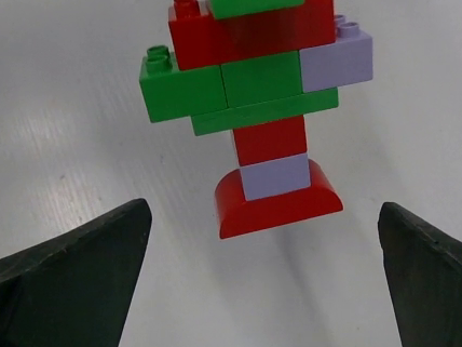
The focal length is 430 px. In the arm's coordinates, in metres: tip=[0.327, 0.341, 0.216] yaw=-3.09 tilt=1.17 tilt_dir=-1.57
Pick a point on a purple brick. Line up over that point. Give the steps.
Purple brick: at (274, 176)
Where the gripper would land: (253, 227)
Gap right in the image ≈ 0.008 m
Gap up in the image ≈ 0.021 m
Image right, in the arm's axes = (cos(yaw), sin(yaw)) = (cos(-3.09), sin(-3.09)) = (-0.999, -0.052)
Image up, in the arm's axes = (-sin(yaw), cos(yaw)) = (0.052, -0.999)
Move = gap right × image right + gap up × image up = 0.008 × (-0.999, -0.052) + 0.021 × (0.052, -0.999) = (-0.007, -0.021) m
Goal = tip + move = (0.327, 0.341) + (-0.007, -0.021) = (0.320, 0.320) m
Length of the move = √((-0.007)² + (-0.021)²) = 0.022 m
Lined up to begin with (within 0.02 m)? 0.022 ≥ 0.02, so no
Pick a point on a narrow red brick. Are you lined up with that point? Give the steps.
Narrow red brick: at (269, 139)
Where the gripper would land: (253, 227)
Gap right in the image ≈ 0.005 m
Gap up in the image ≈ 0.034 m
Image right, in the arm's axes = (cos(yaw), sin(yaw)) = (cos(-3.09), sin(-3.09)) = (-0.999, -0.052)
Image up, in the arm's axes = (-sin(yaw), cos(yaw)) = (0.052, -0.999)
Move = gap right × image right + gap up × image up = 0.005 × (-0.999, -0.052) + 0.034 × (0.052, -0.999) = (-0.003, -0.034) m
Goal = tip + move = (0.327, 0.341) + (-0.003, -0.034) = (0.324, 0.307) m
Length of the move = √((-0.003)² + (-0.034)²) = 0.034 m
Lined up (within 0.02 m)? 0.034 ≥ 0.02, so no
